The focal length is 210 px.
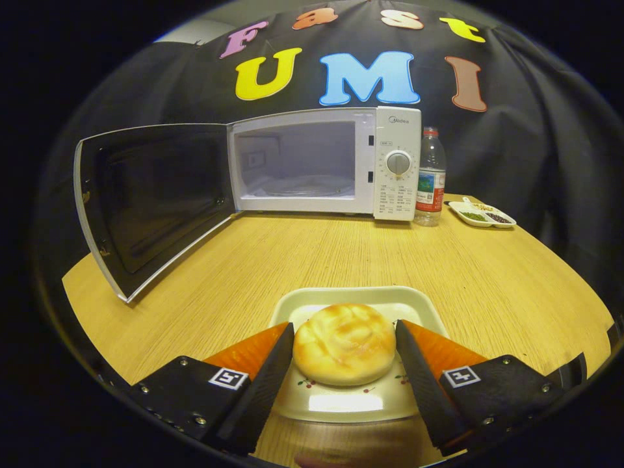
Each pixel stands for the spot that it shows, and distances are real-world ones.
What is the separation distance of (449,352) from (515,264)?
0.27 metres

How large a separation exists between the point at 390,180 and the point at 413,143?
8.7cm

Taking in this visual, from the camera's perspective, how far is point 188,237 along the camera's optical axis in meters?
0.33

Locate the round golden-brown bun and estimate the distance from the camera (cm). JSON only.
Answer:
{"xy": [344, 343], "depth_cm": 11.7}

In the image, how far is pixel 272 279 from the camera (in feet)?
0.86

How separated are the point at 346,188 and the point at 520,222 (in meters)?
0.72

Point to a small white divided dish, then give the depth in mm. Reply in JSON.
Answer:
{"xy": [482, 214], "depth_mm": 382}

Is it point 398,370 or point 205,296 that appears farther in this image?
point 205,296

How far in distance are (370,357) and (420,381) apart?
0.04m

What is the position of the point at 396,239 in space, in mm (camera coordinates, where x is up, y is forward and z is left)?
(-10, 340, -143)

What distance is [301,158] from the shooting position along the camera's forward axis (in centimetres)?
41.5

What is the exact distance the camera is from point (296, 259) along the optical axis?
0.30 meters

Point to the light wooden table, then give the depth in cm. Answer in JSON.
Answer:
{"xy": [379, 260], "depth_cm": 28.7}

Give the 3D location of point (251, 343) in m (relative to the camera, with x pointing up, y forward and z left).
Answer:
(-0.076, 0.112, 0.041)

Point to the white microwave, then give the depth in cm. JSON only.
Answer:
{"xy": [396, 162], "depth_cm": 32.1}

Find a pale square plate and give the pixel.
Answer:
(340, 406)

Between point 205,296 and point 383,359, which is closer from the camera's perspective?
point 383,359

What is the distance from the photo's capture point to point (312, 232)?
38.5 cm

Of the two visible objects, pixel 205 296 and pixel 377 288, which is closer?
pixel 377 288

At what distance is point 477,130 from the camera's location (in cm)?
47.2

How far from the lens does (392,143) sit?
1.016ft

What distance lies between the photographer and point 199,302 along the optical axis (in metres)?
0.22

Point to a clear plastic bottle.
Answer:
[430,175]
